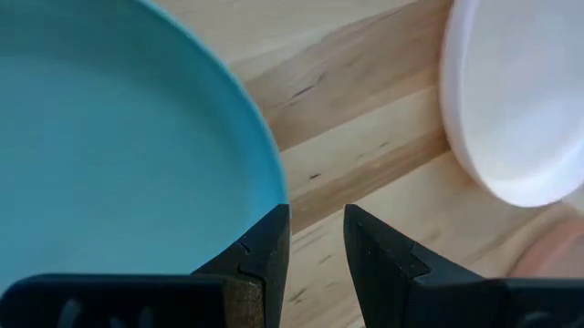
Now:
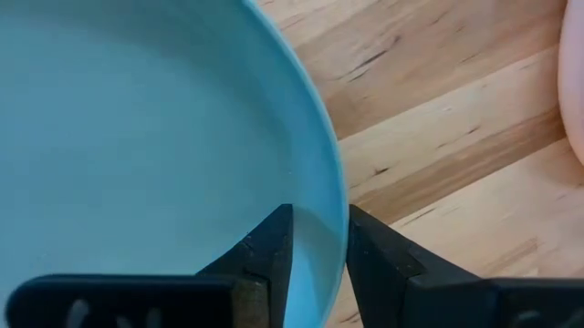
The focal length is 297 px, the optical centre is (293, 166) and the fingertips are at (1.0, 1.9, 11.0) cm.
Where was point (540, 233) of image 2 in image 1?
[440, 225]
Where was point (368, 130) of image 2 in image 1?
[303, 144]
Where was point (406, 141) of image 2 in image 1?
[333, 153]
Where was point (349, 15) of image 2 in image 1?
[286, 59]
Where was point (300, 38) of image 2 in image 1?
[248, 75]
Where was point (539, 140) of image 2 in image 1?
[431, 153]
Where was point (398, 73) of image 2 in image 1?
[324, 101]
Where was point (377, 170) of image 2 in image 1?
[311, 176]
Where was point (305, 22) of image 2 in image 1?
[251, 64]
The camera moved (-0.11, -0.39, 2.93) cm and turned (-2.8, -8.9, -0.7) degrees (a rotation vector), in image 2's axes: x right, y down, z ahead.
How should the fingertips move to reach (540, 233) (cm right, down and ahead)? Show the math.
Same point in image 1: (440, 225)
Lens distortion: small
Corrected for the turn = (440, 225) rotated by (2.8, 8.9, 0.7) degrees = (500, 217)
Parallax in x = 500 - 540 = -40 px
Pixels from centre = 500 - 293 = 207 px
Depth = (focal length * move right - pixels from centre * move ahead) / parallax = (297 * (-0.11) - 207 * 2.93) / (-40) = (-32.67 - 606.51) / (-40) = -639.18 / (-40) = 16.0 cm
Right of the camera ≈ 13.5 cm
Down from the camera ≈ 3.7 cm
From the fingertips = (right, down, depth) - fingertips = (13.5, 3.7, 16.0) - (1.0, 1.9, 11.0) = (12.5, 1.8, 5.0) cm
Between the fingers? no
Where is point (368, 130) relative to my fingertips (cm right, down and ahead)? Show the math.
Same point in image 1: (303, 144)
Lens distortion: small
Corrected for the turn = (303, 144) rotated by (2.8, 8.9, 0.7) degrees = (350, 129)
Parallax in x = 350 - 368 = -18 px
Pixels from centre = 350 - 293 = 57 px
Depth = (focal length * move right - pixels from centre * move ahead) / parallax = (297 * (-0.11) - 57 * 2.93) / (-18) = (-32.67 - 167.01) / (-18) = -199.68 / (-18) = 11.1 cm
Right of the camera = (x - centre x) * depth / focal length = (368 - 293) * 11.1 / 297 = 2.8 cm
Down from the camera = (y - centre y) * depth / focal length = (130 - 166) * 11.1 / 297 = -1.3 cm
From the fingertips = (right, down, depth) - fingertips = (2.8, -1.3, 11.1) - (1.0, 1.9, 11.0) = (1.8, -3.2, 0.1) cm
Between the fingers? no
